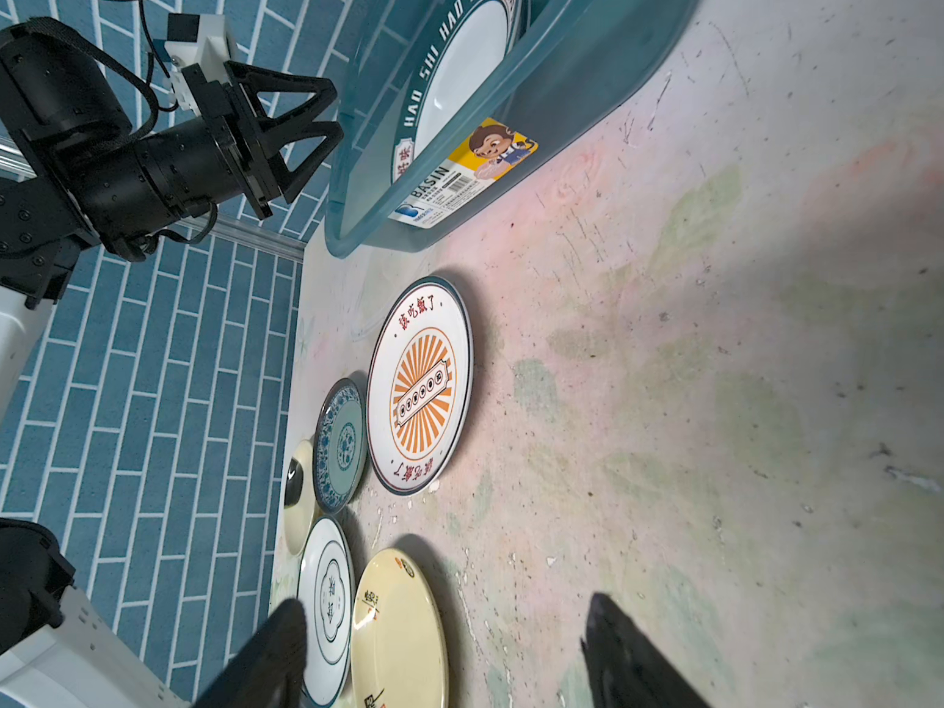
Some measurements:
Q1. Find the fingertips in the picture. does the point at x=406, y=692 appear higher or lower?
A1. Lower

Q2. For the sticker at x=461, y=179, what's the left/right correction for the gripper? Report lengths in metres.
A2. Right: 0.018 metres

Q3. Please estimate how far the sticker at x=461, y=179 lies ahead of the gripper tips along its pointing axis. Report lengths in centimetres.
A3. Approx. 25.6 centimetres

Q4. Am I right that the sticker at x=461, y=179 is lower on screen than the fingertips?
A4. No

